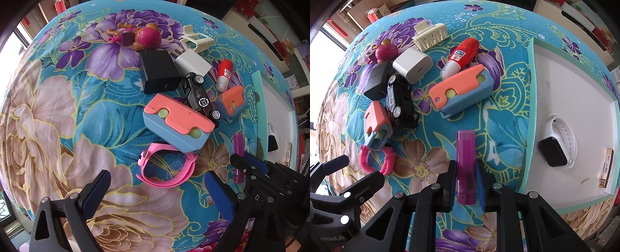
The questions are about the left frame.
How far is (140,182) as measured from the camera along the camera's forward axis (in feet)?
0.414

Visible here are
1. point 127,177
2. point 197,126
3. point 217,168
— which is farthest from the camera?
point 217,168

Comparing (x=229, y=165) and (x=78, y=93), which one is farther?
(x=229, y=165)

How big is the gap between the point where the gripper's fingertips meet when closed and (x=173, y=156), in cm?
2.3

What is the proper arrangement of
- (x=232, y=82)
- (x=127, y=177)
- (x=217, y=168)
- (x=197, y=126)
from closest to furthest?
1. (x=197, y=126)
2. (x=127, y=177)
3. (x=217, y=168)
4. (x=232, y=82)

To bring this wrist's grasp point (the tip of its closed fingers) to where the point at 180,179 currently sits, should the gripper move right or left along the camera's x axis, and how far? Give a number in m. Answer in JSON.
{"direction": "right", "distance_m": 0.025}

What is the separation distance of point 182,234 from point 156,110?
0.581 feet

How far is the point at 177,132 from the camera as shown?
0.107 meters

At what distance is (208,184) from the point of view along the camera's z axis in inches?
4.04

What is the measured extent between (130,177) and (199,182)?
8.6cm

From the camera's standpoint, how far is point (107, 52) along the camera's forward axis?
13.0 centimetres

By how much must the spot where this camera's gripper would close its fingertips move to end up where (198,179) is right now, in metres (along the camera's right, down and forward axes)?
(0.054, 0.021, 0.009)

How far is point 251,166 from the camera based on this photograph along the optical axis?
11.2 centimetres

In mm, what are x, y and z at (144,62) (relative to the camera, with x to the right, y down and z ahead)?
(-14, -82, 113)

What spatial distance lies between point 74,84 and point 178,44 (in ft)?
0.563

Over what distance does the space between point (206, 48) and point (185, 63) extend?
0.085 m

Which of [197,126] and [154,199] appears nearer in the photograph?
[197,126]

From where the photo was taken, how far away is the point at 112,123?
0.125 m

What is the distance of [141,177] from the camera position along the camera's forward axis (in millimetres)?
118

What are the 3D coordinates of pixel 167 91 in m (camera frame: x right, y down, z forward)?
(0.013, -0.057, 0.141)

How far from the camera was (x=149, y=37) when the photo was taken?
4.56 inches

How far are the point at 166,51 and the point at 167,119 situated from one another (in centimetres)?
9.2

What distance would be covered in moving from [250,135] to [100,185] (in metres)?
0.233

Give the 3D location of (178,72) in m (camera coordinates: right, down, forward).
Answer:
(0.023, -0.070, 0.116)

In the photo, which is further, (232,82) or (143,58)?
(232,82)

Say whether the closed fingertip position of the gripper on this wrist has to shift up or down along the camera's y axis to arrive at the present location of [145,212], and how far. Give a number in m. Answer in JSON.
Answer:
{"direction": "down", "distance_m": 0.059}

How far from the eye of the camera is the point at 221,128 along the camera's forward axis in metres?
0.153
